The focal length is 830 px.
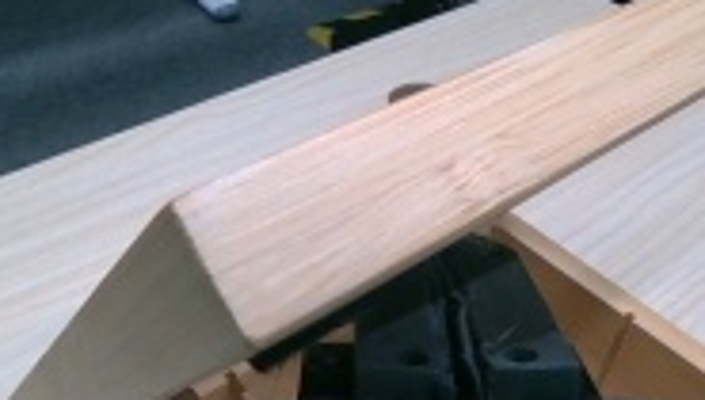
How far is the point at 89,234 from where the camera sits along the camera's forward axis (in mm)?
444

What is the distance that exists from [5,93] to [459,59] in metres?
1.313

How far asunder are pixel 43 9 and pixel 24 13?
0.044 m

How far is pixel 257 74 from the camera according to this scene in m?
1.812

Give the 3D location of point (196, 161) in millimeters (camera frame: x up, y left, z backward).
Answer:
(22, 94, -502)

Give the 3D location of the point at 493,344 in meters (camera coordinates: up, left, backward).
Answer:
(-0.014, -0.014, -0.081)

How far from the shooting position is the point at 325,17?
205.0 centimetres

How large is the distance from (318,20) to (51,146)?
0.754m

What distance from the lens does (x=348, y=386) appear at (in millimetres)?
82

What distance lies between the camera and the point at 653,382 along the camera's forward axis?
0.316m

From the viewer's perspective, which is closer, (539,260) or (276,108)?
(539,260)

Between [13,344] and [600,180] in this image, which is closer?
[13,344]

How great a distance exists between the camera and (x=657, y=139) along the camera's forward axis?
55.9cm

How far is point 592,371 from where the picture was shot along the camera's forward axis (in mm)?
335

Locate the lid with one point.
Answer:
[543,127]

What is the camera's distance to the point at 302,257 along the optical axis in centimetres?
6.7

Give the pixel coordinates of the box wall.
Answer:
(695,390)

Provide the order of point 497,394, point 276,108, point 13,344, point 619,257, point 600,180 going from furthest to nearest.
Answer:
1. point 276,108
2. point 600,180
3. point 619,257
4. point 13,344
5. point 497,394
